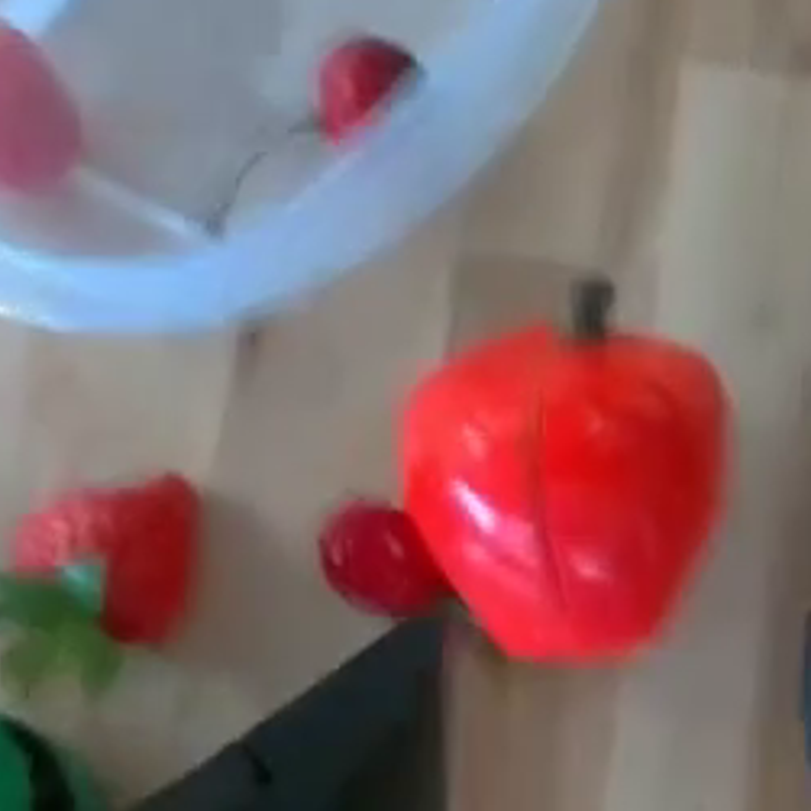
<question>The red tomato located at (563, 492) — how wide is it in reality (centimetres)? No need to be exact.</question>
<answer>~6 cm.</answer>
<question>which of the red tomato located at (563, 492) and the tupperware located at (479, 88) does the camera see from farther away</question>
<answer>The tupperware.</answer>
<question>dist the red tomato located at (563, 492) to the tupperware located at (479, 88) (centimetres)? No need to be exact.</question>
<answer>~11 cm.</answer>
